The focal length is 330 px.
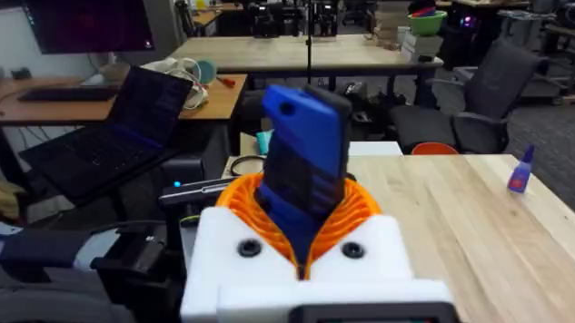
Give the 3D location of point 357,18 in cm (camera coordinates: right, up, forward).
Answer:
(94.8, 194.2, 446.1)

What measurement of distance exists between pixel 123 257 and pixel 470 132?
1.488 m

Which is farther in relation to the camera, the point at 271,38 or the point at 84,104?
the point at 271,38

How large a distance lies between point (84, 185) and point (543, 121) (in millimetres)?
3113

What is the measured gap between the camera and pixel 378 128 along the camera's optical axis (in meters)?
2.422

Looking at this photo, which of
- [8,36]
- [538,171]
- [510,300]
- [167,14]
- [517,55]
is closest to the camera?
[510,300]

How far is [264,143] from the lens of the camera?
1058mm

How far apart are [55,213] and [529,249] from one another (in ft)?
7.192

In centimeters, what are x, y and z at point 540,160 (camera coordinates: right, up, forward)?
(162.2, 0.9, 210.5)

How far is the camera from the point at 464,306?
1.673 feet

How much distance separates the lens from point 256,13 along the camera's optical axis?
2.547m

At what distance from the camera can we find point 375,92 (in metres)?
2.796

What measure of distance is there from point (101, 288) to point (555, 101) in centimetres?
360.8

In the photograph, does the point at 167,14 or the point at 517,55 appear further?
the point at 167,14

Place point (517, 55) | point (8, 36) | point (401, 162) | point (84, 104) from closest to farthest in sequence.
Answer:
point (401, 162), point (84, 104), point (517, 55), point (8, 36)

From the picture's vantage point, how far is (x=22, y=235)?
363 mm

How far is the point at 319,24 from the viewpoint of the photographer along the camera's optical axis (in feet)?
8.362

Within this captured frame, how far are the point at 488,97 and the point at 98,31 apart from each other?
1.868 meters

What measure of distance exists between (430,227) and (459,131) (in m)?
0.961

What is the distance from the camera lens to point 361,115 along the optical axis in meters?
2.477

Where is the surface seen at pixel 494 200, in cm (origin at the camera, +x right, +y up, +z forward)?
(45.7, -8.5, 72.6)

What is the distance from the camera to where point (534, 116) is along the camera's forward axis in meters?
2.659

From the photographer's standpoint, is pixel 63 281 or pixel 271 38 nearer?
pixel 63 281
